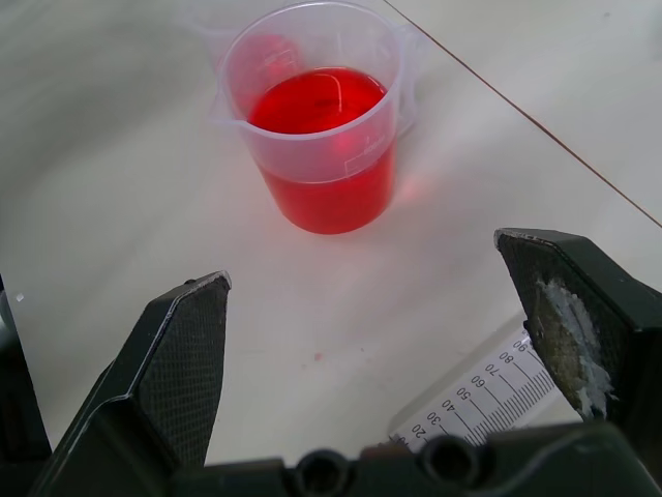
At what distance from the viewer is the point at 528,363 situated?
0.22m

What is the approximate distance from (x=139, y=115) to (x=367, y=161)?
0.21 m

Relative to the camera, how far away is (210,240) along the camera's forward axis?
26.6 cm

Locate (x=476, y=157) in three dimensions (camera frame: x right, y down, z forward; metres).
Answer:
(0.104, -0.063, 0.283)

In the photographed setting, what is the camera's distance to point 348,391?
0.732 feet

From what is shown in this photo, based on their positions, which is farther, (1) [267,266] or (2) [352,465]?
(1) [267,266]

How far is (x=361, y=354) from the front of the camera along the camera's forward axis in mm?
231

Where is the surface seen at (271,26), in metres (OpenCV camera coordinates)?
(-0.030, -0.120, 0.219)

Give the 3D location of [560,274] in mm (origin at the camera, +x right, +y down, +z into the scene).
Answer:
(42, 5, 73)

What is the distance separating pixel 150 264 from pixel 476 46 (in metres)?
0.30

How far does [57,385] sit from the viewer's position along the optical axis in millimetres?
240

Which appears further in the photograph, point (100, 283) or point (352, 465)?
point (100, 283)

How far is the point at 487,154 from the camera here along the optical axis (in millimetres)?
284

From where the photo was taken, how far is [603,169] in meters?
0.27

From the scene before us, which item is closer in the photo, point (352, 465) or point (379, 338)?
point (352, 465)

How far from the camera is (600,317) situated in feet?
0.21

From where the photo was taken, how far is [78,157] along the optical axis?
30.6cm

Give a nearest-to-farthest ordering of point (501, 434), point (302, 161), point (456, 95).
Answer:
point (501, 434) < point (302, 161) < point (456, 95)

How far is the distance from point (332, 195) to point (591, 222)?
0.17 metres

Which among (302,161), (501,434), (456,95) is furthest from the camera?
(456,95)

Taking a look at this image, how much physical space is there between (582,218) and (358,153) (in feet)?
0.53

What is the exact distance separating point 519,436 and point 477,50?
1.133 ft
